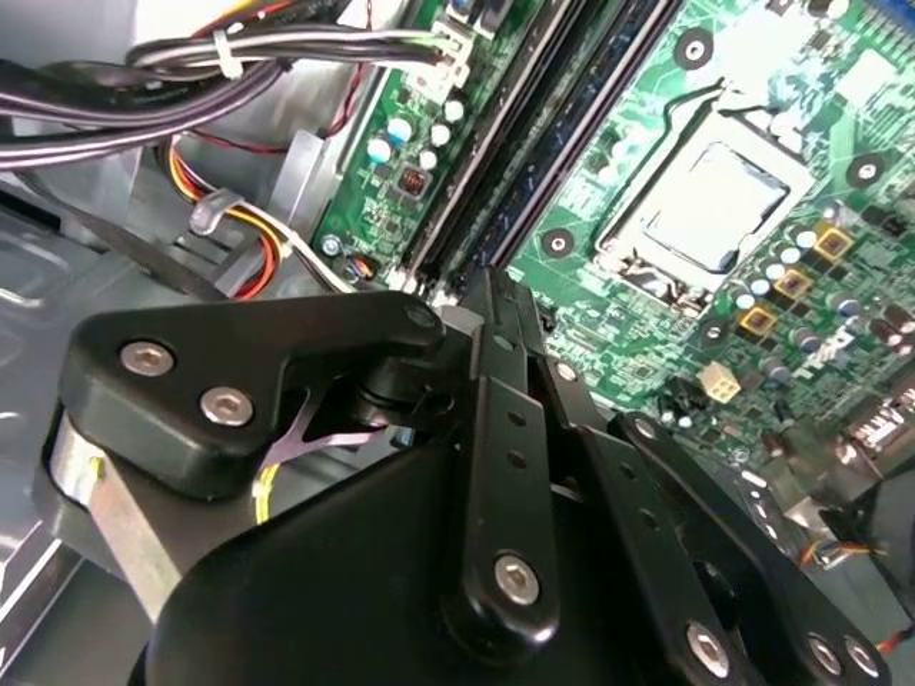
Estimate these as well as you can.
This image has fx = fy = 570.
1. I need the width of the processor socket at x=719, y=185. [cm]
5
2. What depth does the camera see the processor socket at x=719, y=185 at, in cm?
19
